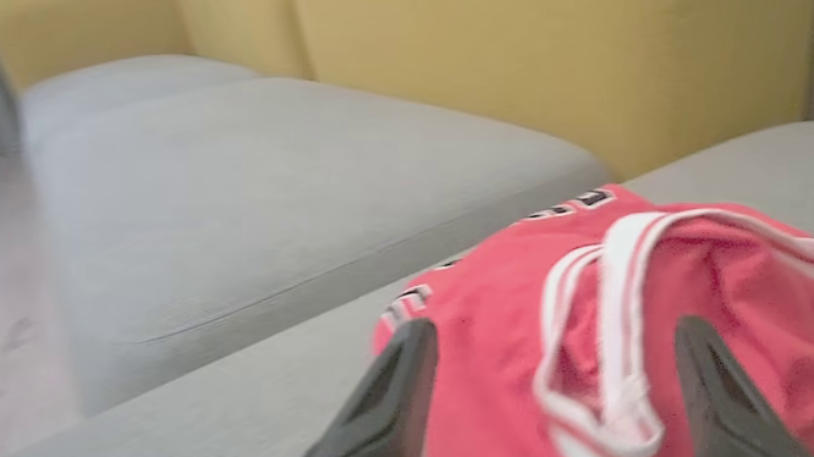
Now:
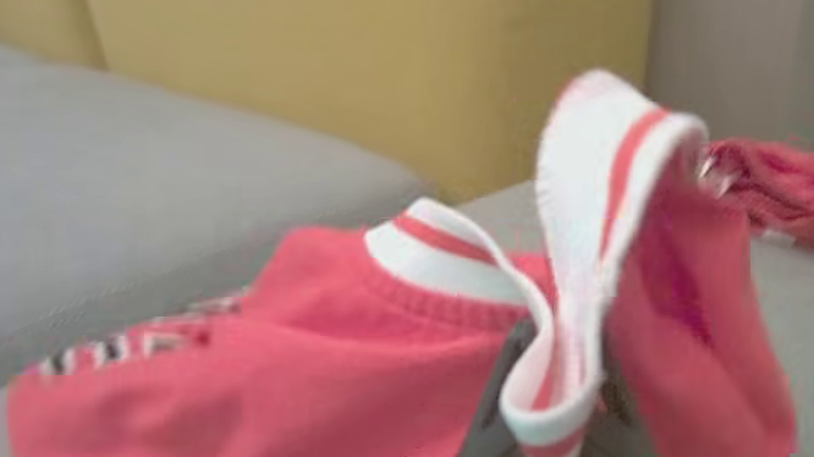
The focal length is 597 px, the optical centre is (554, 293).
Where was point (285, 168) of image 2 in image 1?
[481, 152]
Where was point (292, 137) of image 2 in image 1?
[481, 126]
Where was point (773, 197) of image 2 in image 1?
out of view
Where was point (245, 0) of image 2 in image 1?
[434, 8]
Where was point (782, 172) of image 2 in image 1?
out of view
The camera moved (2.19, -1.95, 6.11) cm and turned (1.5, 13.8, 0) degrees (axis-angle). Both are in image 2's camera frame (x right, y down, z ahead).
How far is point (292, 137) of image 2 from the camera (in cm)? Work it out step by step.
In image 1: (481, 126)
Lens distortion: small
With the camera's turn undone = (481, 126) rotated by (-1.5, -13.8, 0) degrees = (329, 133)
Disparity in x = 329 - 292 = 37 px
Pixels from centre = 329 - 554 = -225 px
Depth = (focal length × move right - pixels from centre × move ahead) / disparity = (597 × 2.19 - (-225) × 6.11) / 37 = (1307.43 - (-1374.75)) / 37 = 2682.18 / 37 = 72.5 cm
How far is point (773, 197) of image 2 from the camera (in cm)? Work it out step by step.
In image 1: out of view, so can't triangulate
Depth by eye ≈ 38.0 cm
